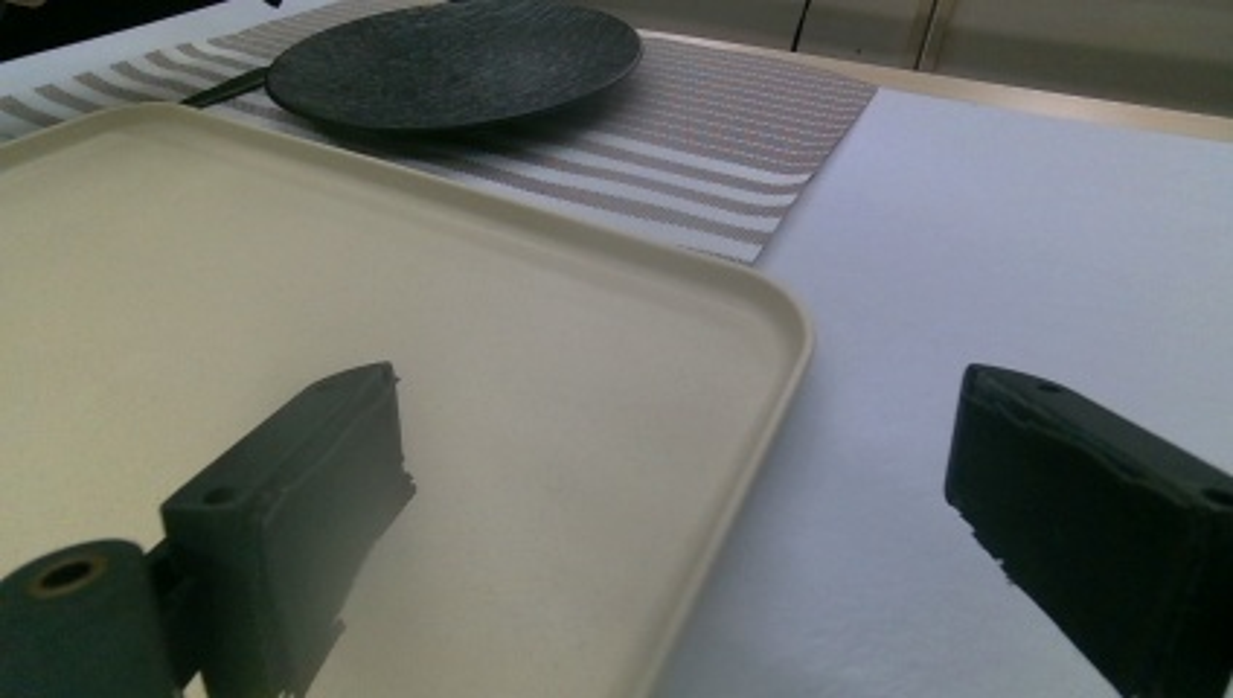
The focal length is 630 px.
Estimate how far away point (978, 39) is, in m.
1.11
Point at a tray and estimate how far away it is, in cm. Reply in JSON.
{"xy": [234, 260], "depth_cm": 24.1}
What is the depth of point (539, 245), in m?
0.24
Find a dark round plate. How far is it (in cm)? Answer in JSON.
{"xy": [487, 62], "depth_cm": 38.0}
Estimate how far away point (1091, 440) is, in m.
0.07
